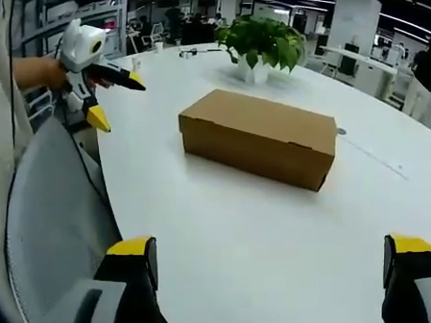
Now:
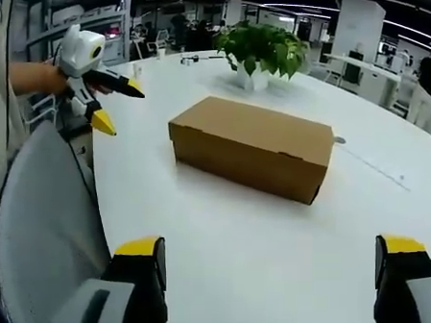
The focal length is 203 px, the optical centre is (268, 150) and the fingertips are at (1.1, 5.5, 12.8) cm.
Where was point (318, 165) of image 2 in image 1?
[326, 154]
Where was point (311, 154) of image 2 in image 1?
[318, 144]
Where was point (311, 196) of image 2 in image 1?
[318, 184]
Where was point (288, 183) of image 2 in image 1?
[296, 171]
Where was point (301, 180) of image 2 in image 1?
[309, 168]
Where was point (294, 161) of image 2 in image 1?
[303, 150]
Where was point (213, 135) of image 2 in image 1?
[225, 126]
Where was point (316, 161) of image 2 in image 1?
[324, 150]
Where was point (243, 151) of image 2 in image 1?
[253, 141]
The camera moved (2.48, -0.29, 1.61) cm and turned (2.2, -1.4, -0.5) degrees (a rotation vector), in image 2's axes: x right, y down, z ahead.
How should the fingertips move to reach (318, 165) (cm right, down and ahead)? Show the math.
Match in image 1: (326, 154)
Lens distortion: too large to triangulate
Depth ≈ 29.9 cm
Right of the camera ≈ 7.5 cm
Down from the camera ≈ 2.3 cm
Offset = (right, down, depth) − fingertips = (7.5, 2.3, 29.9) − (1.1, 5.5, 12.8) = (6.4, -3.2, 17.1) cm
Is that point where the fingertips would close? no
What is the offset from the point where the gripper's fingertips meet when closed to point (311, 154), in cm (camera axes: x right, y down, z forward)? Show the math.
Match in image 1: (318, 144)
Lens distortion: too large to triangulate
Depth ≈ 31.8 cm
Right of the camera = (x − centre x) × depth / focal length = (311 − 268) × 31.8 / 203 = 6.7 cm
Down from the camera = (y − centre y) × depth / focal length = (154 − 150) × 31.8 / 203 = 0.6 cm
Offset = (right, down, depth) − fingertips = (6.7, 0.6, 31.8) − (1.1, 5.5, 12.8) = (5.6, -4.9, 19.0) cm
Is that point where the fingertips would close? no
